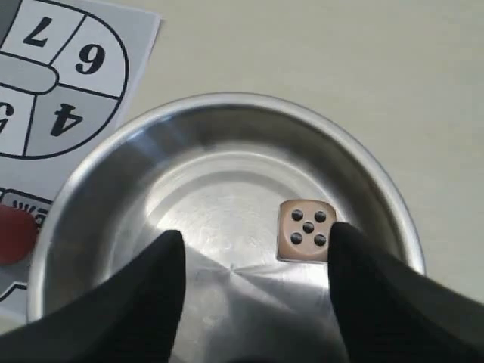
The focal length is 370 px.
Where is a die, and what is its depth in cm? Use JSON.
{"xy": [306, 219], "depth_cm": 18.4}
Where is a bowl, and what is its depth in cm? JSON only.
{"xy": [206, 166], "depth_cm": 22.6}
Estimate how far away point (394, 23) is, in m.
0.24
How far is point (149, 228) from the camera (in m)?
0.22
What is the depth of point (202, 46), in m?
0.25
